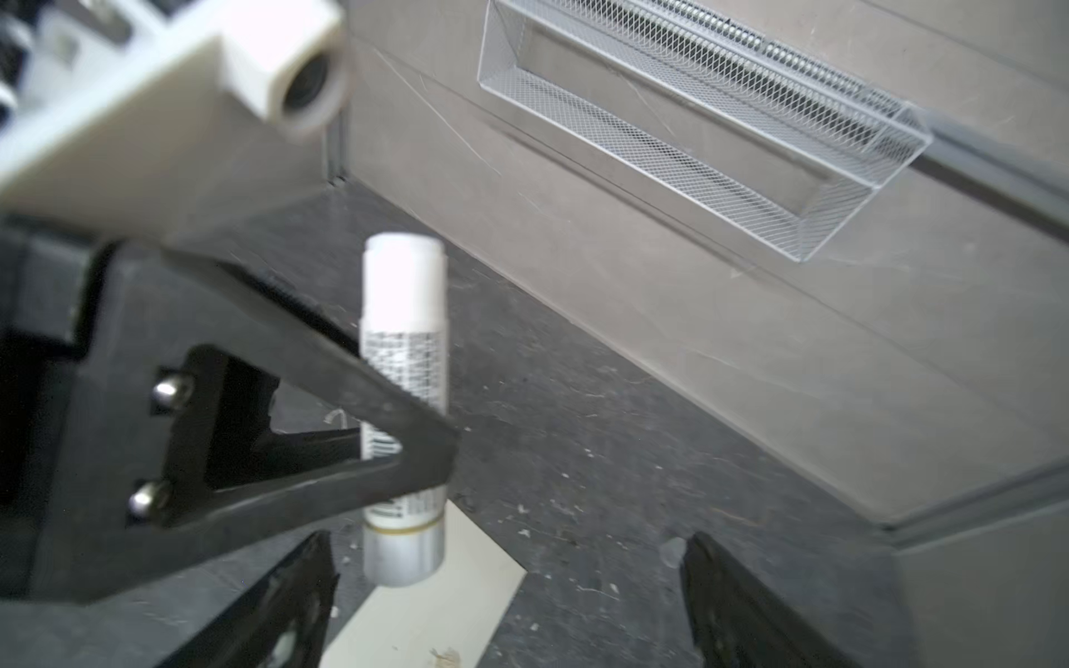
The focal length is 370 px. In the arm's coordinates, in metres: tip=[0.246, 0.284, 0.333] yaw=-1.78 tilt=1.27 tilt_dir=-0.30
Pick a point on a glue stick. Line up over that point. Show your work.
Glue stick: at (405, 290)
Going straight down, the gripper lands: below the picture
Error right in the picture ≈ -0.038 m
Error up in the picture ≈ 0.049 m
Picture right, in the arm's axes = (cos(yaw), sin(yaw)) = (cos(-1.78), sin(-1.78)) = (-0.208, -0.978)
Picture up, in the arm's axes = (-sin(yaw), cos(yaw)) = (0.978, -0.208)
Move = error right × picture right + error up × picture up = -0.038 × (-0.208, -0.978) + 0.049 × (0.978, -0.208) = (0.056, 0.027) m
Goal = tip + move = (0.246, 0.284) + (0.056, 0.027) = (0.302, 0.311) m
Distance to move = √(0.056² + 0.027²) = 0.062 m
Lined up before moving (within 0.02 m)? 0.062 ≥ 0.02, so no
